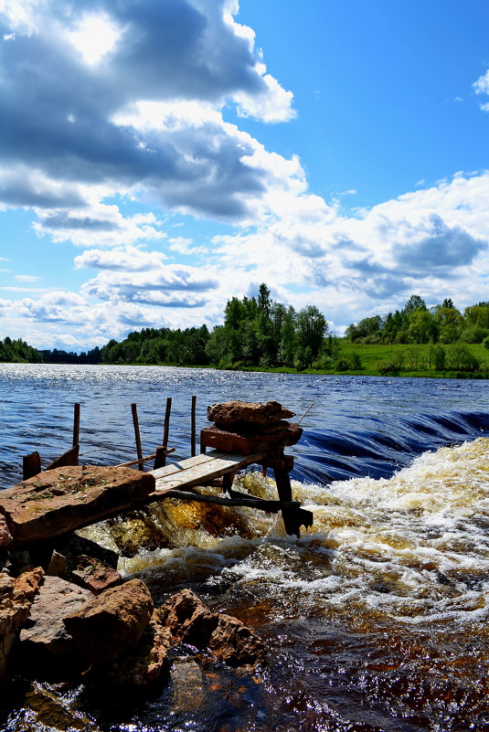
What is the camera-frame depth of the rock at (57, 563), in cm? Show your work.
Opposite edges: (56, 551), (47, 575)
Physical size across the line of sight ≈ 29.9 cm
Size in the image = sqrt((56 - 47)^2 + (575 - 551)^2) = 26 px
Focal length ≈ 500 px
Depth = focal length * physical size / size in the image = 500 * 29.9 / 26 = 575.0 cm
